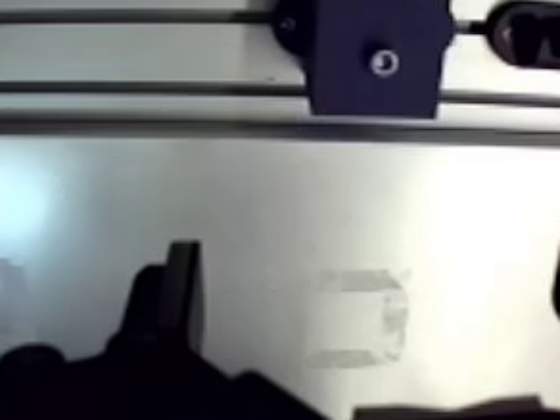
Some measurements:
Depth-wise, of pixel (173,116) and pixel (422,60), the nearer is pixel (422,60).
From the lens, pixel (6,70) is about 47 cm away.
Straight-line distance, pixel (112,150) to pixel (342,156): 16 cm.
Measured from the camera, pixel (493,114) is 50 cm away.
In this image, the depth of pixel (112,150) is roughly 49 cm.
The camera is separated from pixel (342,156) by 50 cm.
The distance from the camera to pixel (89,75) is 47 cm.
